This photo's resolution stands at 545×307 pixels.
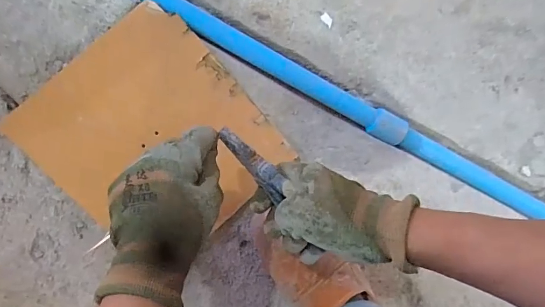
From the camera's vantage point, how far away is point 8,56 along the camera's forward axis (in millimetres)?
395

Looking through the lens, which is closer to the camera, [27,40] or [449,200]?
[27,40]

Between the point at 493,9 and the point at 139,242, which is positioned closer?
the point at 139,242

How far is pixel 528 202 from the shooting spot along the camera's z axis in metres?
0.556

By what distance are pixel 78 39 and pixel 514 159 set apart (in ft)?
1.866

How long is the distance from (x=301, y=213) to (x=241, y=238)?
0.650 feet

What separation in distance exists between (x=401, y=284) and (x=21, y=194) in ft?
1.633

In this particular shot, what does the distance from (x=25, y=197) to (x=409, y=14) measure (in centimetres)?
51.5

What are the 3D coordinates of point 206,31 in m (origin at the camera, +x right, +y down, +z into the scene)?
(-0.079, -0.142, 0.446)

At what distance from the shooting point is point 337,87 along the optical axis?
0.493m

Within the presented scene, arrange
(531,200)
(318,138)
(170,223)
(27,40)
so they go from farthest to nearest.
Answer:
(531,200) → (318,138) → (27,40) → (170,223)

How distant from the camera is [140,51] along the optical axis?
0.424 metres

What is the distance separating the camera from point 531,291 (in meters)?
0.270

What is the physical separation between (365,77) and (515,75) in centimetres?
19.6

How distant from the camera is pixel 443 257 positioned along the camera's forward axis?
0.946ft

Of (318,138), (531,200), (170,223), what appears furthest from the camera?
(531,200)

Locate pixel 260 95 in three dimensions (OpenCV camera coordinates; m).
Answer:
(-0.018, -0.071, 0.479)

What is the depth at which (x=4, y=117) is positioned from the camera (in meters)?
0.393

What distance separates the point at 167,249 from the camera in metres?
0.278

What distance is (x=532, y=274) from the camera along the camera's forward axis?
0.871 ft

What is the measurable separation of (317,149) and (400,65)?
146 millimetres

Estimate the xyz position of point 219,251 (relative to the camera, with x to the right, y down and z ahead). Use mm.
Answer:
(-68, 124, 476)

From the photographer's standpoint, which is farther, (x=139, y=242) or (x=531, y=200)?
(x=531, y=200)
